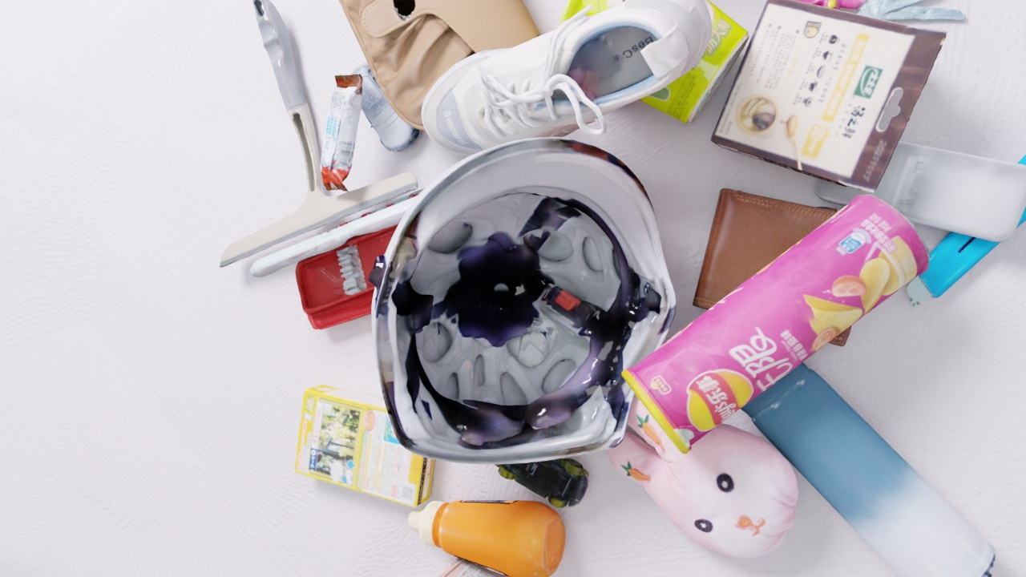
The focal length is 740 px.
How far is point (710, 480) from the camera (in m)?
0.562
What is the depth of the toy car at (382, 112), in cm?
69.4
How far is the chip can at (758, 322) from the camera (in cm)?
51.5
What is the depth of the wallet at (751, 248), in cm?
57.9
